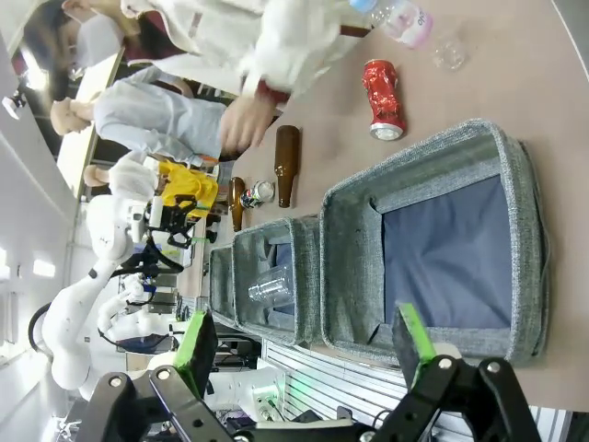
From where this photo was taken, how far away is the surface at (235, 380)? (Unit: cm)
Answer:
98.2 cm.
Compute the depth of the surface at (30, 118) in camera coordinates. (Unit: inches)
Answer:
91.3 in.
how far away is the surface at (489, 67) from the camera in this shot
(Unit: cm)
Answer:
32.4 cm.
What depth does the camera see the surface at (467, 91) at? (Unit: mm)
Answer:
356 mm.
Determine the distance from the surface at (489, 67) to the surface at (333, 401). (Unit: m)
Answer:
0.774 m.
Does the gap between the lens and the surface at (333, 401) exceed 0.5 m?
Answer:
Yes.
